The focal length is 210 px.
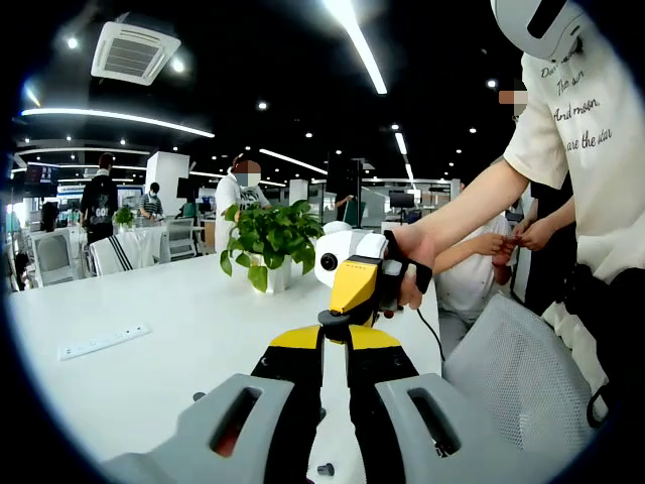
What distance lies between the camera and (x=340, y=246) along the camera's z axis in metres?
0.25

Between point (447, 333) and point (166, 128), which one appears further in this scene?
point (166, 128)

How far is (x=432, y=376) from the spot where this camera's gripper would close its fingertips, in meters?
0.07

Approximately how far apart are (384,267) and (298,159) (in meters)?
5.98

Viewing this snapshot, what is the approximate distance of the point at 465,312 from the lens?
2.803 ft

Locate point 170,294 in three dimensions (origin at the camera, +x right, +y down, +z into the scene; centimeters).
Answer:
(-53.1, 20.3, 54.6)

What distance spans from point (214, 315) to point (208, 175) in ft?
20.48

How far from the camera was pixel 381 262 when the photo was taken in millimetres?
162

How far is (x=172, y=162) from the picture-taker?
13.668 feet

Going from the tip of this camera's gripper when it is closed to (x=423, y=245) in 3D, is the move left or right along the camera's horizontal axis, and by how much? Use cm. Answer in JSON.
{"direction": "right", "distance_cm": 11.7}

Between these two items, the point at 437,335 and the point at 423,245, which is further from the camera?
the point at 437,335

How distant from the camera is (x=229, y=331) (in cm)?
41.7

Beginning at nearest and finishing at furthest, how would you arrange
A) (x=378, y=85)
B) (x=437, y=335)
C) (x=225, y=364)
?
(x=225, y=364)
(x=437, y=335)
(x=378, y=85)

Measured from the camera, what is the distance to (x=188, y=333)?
0.37m

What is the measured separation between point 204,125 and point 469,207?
5.12 metres

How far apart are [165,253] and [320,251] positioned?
119.7 cm

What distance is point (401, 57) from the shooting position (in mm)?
2117

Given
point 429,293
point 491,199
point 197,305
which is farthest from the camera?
point 429,293

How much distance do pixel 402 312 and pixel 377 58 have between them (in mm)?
3218

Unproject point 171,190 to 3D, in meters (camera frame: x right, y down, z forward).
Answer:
(-3.889, -1.084, 4.120)

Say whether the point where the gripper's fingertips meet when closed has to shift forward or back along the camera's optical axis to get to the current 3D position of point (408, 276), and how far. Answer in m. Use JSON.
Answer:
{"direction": "forward", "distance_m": 0.085}

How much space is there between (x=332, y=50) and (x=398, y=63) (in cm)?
97.0

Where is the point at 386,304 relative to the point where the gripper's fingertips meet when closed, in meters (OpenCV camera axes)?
(0.049, 0.007, 0.071)

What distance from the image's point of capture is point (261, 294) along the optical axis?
652mm

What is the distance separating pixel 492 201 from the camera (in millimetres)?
264

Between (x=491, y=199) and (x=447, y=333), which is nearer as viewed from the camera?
(x=491, y=199)

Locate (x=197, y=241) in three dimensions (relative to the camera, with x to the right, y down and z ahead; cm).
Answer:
(-228.7, 12.6, 316.6)
